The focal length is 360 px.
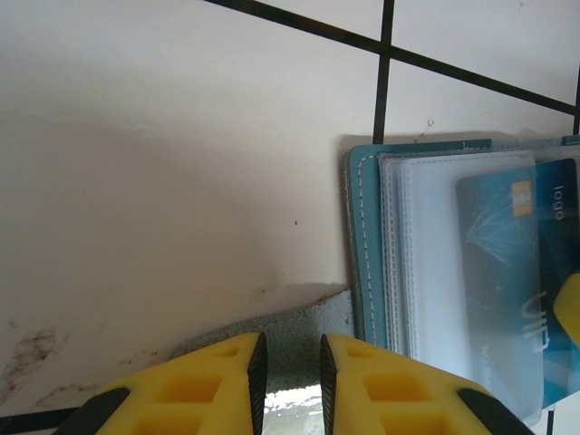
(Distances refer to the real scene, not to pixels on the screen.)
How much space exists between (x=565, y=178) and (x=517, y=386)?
7.2 centimetres

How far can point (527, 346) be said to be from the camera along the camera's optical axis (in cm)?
11.9

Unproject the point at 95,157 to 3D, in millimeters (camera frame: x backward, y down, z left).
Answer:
(-78, -14, 42)

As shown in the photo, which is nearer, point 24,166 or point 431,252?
point 24,166

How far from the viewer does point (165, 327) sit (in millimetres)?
86

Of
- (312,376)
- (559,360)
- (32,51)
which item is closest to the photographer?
(32,51)

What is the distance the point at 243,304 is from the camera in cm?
9.3

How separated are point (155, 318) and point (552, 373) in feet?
0.438

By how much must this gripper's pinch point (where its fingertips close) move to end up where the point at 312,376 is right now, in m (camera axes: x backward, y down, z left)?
(-0.008, 0.011, -0.005)

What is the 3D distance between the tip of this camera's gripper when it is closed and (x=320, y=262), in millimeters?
25

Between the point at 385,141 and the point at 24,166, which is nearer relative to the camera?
the point at 24,166

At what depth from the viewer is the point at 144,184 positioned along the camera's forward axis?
82 millimetres

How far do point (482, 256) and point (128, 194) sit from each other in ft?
0.335

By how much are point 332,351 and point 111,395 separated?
0.143 feet

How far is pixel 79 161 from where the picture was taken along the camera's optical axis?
7.7 centimetres

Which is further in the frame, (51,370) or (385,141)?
(385,141)

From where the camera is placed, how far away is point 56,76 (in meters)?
0.075

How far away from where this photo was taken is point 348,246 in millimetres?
105

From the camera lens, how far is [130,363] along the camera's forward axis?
0.273 ft

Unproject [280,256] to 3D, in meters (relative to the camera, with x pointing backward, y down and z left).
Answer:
(-0.097, 0.010, 0.002)

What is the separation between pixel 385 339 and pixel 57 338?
8.2 centimetres

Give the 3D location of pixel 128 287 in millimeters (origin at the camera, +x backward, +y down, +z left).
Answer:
(-82, 16, 37)

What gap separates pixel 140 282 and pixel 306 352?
49 millimetres

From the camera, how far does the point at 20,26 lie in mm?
72

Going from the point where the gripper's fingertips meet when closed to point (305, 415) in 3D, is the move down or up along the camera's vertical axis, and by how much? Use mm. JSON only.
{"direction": "down", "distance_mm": 22}

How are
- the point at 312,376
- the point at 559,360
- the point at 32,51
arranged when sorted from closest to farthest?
the point at 32,51, the point at 312,376, the point at 559,360

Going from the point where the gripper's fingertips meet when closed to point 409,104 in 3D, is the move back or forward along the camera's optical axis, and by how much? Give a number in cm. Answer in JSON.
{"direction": "forward", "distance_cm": 1.9}
